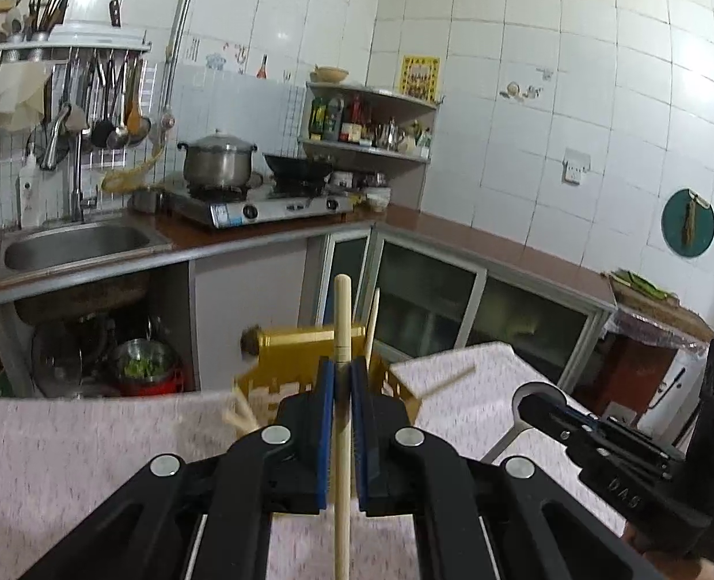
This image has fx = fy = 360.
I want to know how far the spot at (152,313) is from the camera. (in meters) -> Somewhere near 1.140 m.
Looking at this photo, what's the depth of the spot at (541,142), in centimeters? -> Somewhere near 155.8 cm.
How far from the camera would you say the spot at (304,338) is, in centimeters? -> Looks like 31.2 cm.
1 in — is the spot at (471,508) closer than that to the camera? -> No
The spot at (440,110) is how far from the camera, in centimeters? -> Roughly 182.6 cm from the viewpoint.
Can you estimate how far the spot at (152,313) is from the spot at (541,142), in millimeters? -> It comes to 1949 mm.
